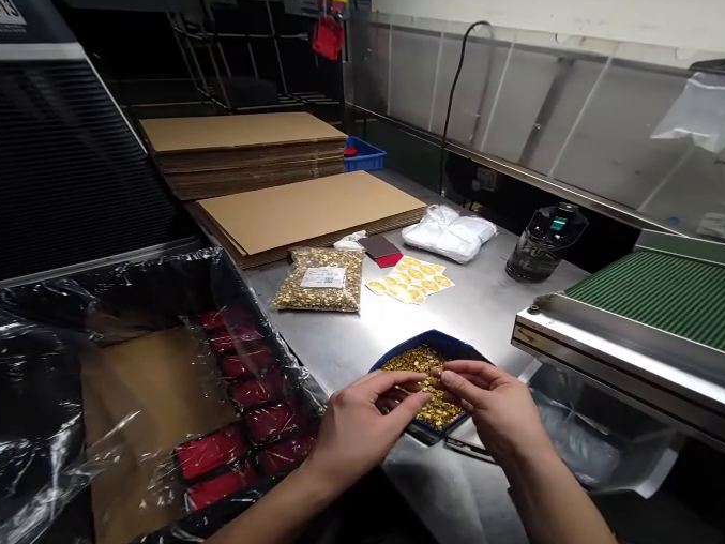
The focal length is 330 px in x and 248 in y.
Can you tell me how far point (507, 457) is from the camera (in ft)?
0.860

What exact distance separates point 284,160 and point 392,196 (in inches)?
13.33

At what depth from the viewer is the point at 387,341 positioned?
0.605 meters

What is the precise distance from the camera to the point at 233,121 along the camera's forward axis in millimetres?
1091

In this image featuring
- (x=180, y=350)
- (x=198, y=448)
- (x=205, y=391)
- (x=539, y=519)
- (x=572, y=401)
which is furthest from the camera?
(x=180, y=350)

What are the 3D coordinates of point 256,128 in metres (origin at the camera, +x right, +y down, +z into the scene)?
(-0.293, -0.537, 1.047)

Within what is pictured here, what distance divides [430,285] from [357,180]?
560mm

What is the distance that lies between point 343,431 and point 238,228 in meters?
0.670

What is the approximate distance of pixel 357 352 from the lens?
22.95 inches

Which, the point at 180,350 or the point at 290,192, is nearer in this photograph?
the point at 180,350

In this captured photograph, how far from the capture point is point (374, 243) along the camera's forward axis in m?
0.835

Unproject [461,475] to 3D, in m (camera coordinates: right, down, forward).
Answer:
(0.130, 0.357, 0.396)

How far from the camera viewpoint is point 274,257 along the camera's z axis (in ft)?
2.583

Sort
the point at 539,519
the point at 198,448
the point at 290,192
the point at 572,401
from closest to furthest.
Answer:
1. the point at 539,519
2. the point at 572,401
3. the point at 198,448
4. the point at 290,192

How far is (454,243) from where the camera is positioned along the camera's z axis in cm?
77.7

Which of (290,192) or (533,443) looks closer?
(533,443)

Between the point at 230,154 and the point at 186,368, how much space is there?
711 mm

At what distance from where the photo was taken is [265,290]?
0.713 meters

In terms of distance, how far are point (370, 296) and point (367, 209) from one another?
34.2cm

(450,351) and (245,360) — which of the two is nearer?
(450,351)

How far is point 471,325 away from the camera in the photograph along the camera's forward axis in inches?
25.49

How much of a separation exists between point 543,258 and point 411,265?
0.293 metres

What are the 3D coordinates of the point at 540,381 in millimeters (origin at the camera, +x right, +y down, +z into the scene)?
(305, 247, 513)
